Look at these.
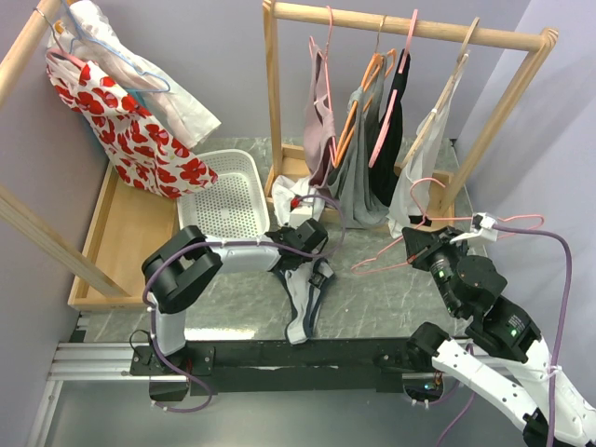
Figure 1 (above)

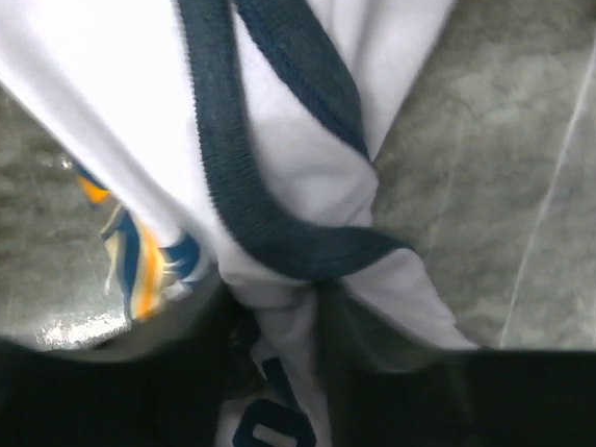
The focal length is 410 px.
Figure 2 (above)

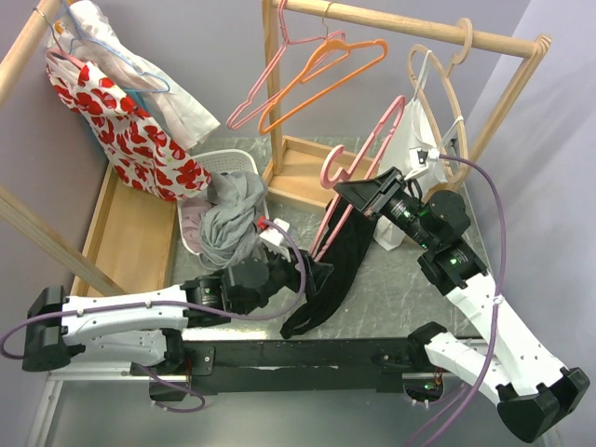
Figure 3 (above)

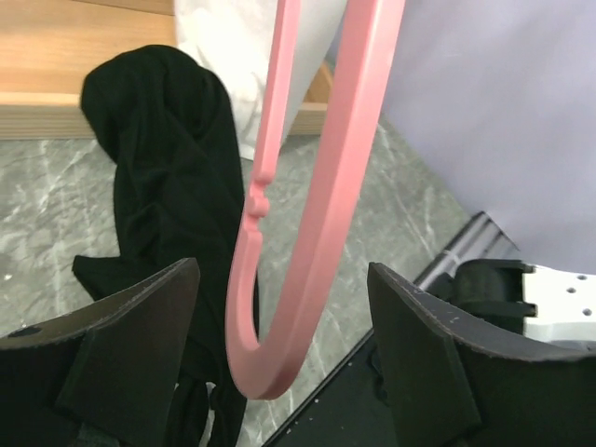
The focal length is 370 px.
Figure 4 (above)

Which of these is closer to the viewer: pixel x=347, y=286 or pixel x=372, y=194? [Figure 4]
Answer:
pixel x=347, y=286
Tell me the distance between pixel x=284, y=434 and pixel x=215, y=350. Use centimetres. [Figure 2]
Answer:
4.1
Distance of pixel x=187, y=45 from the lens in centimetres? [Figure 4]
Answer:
45.2
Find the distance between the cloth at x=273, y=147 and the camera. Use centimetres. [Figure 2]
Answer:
10.7
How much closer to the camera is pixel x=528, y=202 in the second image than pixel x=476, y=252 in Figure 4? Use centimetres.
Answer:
43.4
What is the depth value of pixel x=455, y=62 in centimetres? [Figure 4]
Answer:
57.5
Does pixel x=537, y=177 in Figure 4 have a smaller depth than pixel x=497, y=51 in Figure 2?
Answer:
no
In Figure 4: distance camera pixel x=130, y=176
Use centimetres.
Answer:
37.4
